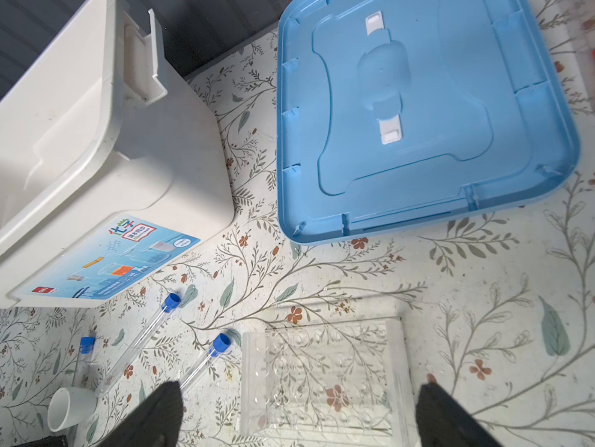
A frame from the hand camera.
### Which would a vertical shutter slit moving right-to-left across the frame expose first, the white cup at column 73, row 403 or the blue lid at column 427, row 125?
the blue lid

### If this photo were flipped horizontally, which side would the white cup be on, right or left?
right

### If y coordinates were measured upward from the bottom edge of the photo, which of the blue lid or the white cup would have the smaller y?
the white cup

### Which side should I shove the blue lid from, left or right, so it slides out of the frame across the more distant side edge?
right

